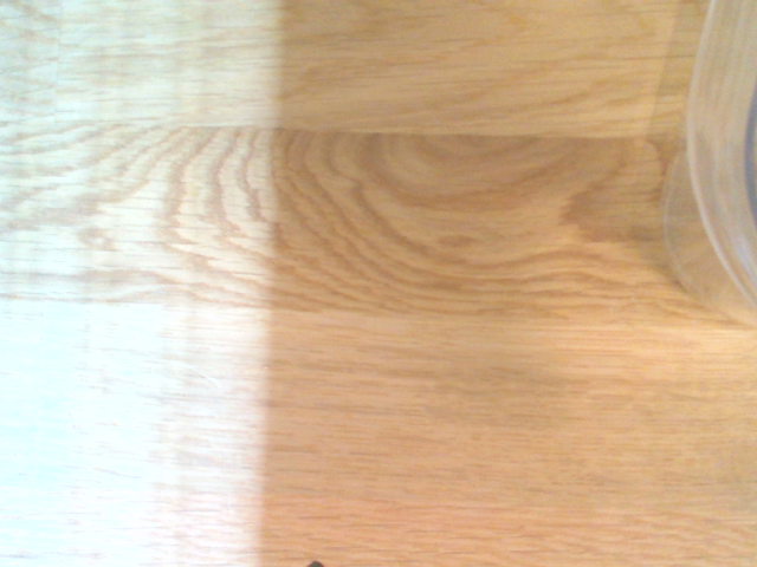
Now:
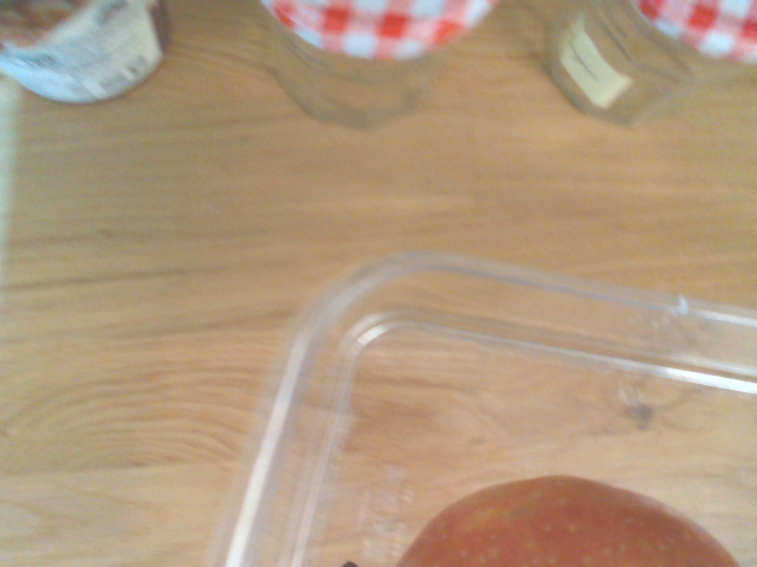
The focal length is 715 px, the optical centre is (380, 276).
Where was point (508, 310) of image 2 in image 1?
out of view
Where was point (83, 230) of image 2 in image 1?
out of view
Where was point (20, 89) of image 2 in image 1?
out of view
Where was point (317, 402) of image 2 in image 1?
out of view
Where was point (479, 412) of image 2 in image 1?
out of view
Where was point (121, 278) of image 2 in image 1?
out of view
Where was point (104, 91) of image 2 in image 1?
out of view
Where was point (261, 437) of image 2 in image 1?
out of view
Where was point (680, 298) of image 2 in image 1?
out of view
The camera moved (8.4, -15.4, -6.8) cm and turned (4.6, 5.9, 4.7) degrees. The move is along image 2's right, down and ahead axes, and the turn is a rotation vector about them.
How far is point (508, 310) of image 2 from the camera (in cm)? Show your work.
In image 1: out of view, so can't triangulate
Depth ≈ 30.9 cm
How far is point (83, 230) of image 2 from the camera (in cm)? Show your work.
In image 1: out of view, so can't triangulate
Depth ≈ 29.8 cm
